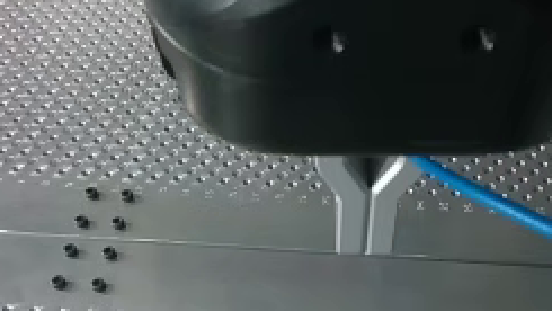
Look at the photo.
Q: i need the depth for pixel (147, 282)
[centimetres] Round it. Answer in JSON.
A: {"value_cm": 52}
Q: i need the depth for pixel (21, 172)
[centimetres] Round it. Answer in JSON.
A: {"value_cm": 61}
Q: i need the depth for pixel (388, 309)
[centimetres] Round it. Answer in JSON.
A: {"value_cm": 50}
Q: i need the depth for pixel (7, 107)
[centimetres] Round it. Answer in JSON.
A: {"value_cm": 67}
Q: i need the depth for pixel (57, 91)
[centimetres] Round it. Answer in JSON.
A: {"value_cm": 68}
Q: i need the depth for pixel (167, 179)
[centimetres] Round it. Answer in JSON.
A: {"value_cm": 60}
